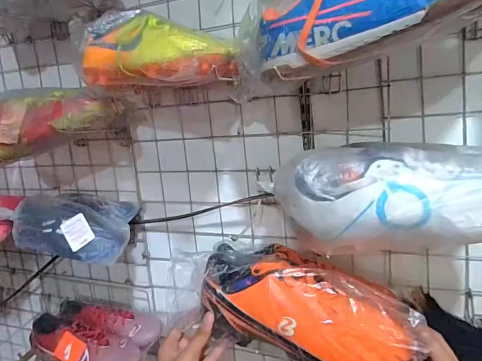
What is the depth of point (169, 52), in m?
0.41
